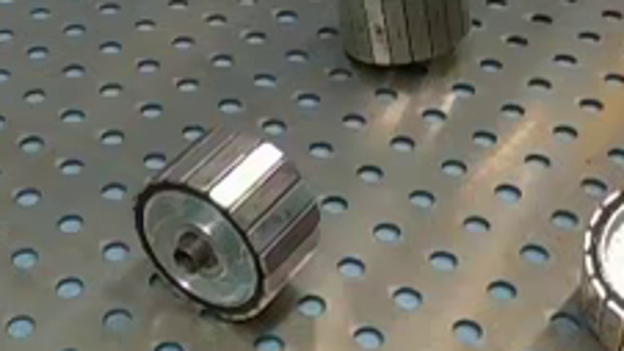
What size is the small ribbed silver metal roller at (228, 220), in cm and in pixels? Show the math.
Actual size ~ 3.5 cm
Endpoints: (171, 163), (288, 280)
Apparent size = sqrt((288 - 171)**2 + (280 - 163)**2) = 165 px
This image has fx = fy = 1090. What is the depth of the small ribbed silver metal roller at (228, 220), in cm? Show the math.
Distance = focal length * actual size / apparent size = 1090 * 3.5 / 165 = 23.1 cm
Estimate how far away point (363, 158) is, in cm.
28.3
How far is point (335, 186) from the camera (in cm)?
27.5
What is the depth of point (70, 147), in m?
0.29
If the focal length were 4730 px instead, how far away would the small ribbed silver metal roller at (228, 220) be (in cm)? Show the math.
Distance = focal length * actual size / apparent size = 4730 * 3.5 / 165 = 100.3 cm
